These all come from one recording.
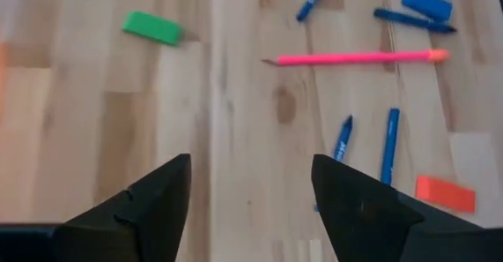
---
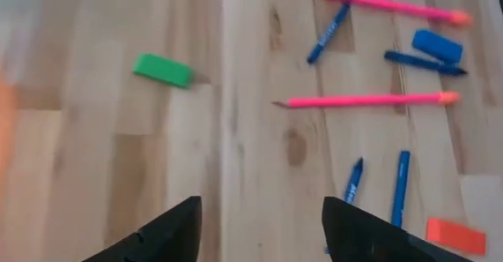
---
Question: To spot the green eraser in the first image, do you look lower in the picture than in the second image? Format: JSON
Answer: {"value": "no"}

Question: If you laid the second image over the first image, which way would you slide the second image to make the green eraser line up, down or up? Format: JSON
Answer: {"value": "up"}

